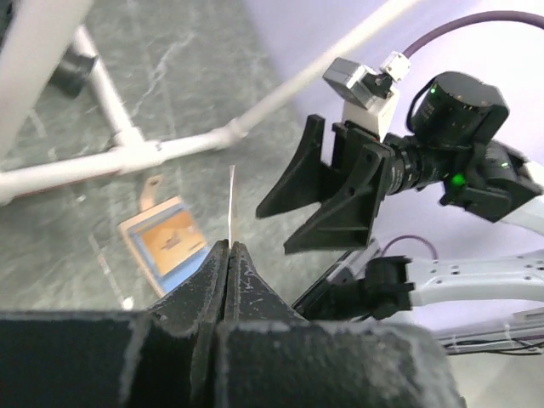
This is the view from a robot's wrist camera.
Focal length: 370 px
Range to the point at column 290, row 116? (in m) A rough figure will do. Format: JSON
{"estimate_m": 0.84}
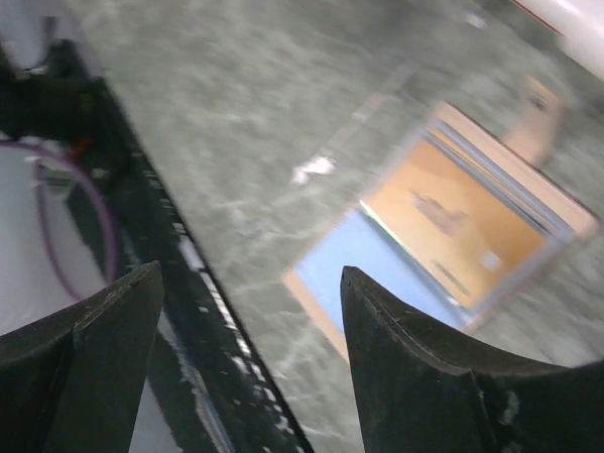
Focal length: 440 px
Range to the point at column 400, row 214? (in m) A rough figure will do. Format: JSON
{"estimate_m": 0.27}
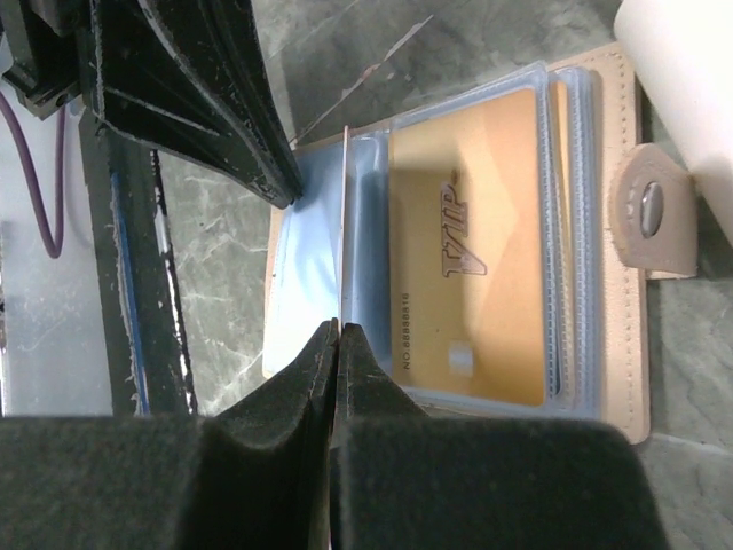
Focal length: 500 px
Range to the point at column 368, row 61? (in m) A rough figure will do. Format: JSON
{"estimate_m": 0.20}
